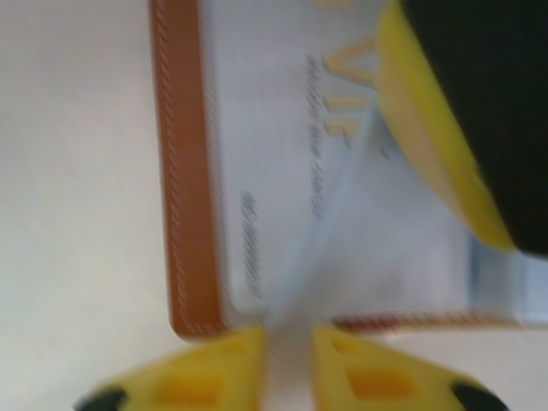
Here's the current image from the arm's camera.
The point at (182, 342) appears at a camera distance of 4.2 inches.
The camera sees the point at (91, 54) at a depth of 3.9 inches.
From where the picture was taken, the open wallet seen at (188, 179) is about 3.9 inches away.
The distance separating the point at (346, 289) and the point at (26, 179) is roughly 3.4 inches.
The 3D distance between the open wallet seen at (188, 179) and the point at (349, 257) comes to 1.7 inches.
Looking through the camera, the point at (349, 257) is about 3.8 inches away.
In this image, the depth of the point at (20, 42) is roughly 3.8 inches.
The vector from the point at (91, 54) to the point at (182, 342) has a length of 3.1 inches.
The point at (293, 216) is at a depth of 3.8 inches.
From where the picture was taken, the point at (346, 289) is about 3.8 inches away.
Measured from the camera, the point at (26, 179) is 4.0 inches away.
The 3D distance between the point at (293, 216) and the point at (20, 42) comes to 3.1 inches.
